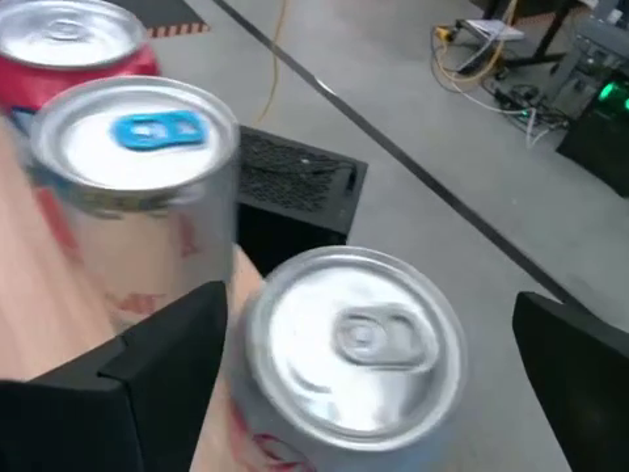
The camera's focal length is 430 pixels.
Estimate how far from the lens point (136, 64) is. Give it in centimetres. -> 16.8cm
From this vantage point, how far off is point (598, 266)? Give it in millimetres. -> 1649mm
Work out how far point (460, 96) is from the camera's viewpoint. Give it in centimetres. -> 239.8cm
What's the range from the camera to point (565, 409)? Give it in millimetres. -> 83mm
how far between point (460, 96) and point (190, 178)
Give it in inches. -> 101.2in
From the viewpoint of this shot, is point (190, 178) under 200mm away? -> Yes
